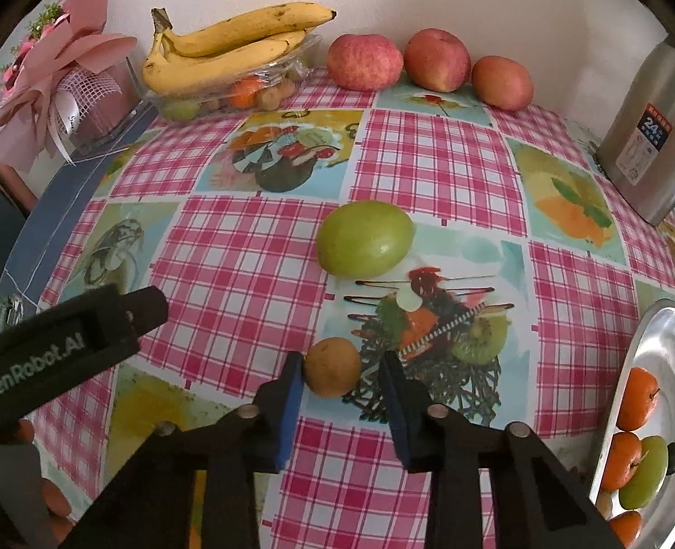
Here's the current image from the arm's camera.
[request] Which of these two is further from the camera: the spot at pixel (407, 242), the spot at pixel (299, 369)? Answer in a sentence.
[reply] Comparing the spot at pixel (299, 369) and the spot at pixel (407, 242), the more distant object is the spot at pixel (407, 242).
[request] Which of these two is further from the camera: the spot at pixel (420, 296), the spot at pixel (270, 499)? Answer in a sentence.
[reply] Comparing the spot at pixel (270, 499) and the spot at pixel (420, 296), the more distant object is the spot at pixel (420, 296).
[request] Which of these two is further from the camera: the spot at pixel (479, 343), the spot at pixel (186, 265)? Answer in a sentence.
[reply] Comparing the spot at pixel (186, 265) and the spot at pixel (479, 343), the more distant object is the spot at pixel (186, 265).
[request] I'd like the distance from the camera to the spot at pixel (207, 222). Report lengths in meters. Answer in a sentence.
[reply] The camera's distance to the spot at pixel (207, 222) comes out to 0.178 meters.
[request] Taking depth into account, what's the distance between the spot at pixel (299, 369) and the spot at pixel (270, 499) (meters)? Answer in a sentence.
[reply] Going straight from the spot at pixel (299, 369) to the spot at pixel (270, 499) covers 0.072 meters.
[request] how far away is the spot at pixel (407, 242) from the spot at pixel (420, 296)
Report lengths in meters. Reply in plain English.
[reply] Straight-line distance, the spot at pixel (420, 296) to the spot at pixel (407, 242): 0.031 meters.
